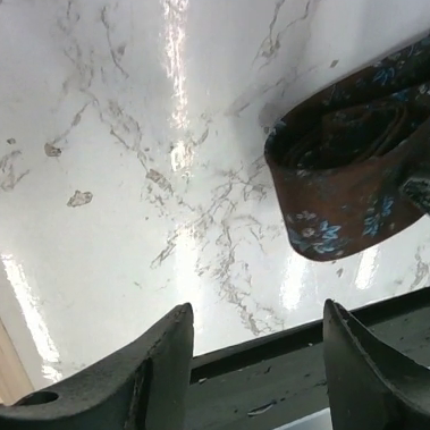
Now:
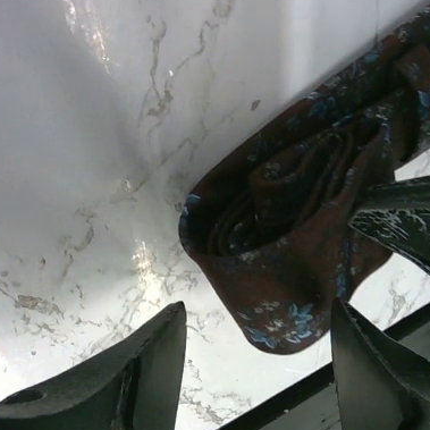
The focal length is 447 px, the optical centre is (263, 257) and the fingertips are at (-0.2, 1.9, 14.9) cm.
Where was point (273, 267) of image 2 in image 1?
[317, 186]
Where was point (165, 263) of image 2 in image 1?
[248, 173]
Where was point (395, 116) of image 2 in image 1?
out of view
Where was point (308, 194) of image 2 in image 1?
[365, 147]
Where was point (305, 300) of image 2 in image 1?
[335, 221]
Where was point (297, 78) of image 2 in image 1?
[368, 49]
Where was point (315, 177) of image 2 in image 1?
[374, 136]
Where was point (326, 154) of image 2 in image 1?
[384, 120]
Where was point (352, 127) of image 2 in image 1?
[407, 101]
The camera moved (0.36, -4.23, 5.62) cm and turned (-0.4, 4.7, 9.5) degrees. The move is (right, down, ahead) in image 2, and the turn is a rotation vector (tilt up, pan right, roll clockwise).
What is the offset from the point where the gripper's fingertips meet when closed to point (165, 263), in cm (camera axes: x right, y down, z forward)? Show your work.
Same point in image 1: (248, 173)
Lens distortion: small
With the camera's turn undone = (248, 173) rotated by (0.4, -4.7, -9.5) degrees = (197, 176)
Parallax in y = 176 − 263 = -87 px
Pixels from centre = 176 − 257 = -81 px
Depth = (focal length × move down − pixels from centre × move ahead) / parallax = (447 × (-4.23) − (-81) × 5.62) / (-87) = (-1890.81 − (-455.22)) / (-87) = -1435.59 / (-87) = 16.5 cm
Right of the camera = (x − centre x) × depth / focal length = (165 − 263) × 16.5 / 447 = -3.6 cm
Down from the camera = (y − centre y) × depth / focal length = (263 − 257) × 16.5 / 447 = 0.2 cm
Offset = (right, down, depth) − fingertips = (-3.6, 0.2, 16.5) − (-0.2, 1.9, 14.9) = (-3.4, -1.7, 1.6) cm
If I closed now, would that point be between the fingertips? no
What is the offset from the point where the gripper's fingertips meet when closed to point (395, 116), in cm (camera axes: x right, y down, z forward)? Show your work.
Same point in image 1: out of view, so can't triangulate
Estimated depth ≈ 16.7 cm
Right of the camera = (x − centre x) × depth / focal length = (395 − 263) × 16.7 / 447 = 4.9 cm
Down from the camera = (y − centre y) × depth / focal length = (116 − 257) × 16.7 / 447 = -5.3 cm
Offset = (right, down, depth) − fingertips = (4.9, -5.3, 16.7) − (-0.2, 1.9, 14.9) = (5.1, -7.2, 1.8) cm
If I closed now, would that point be between the fingertips? no
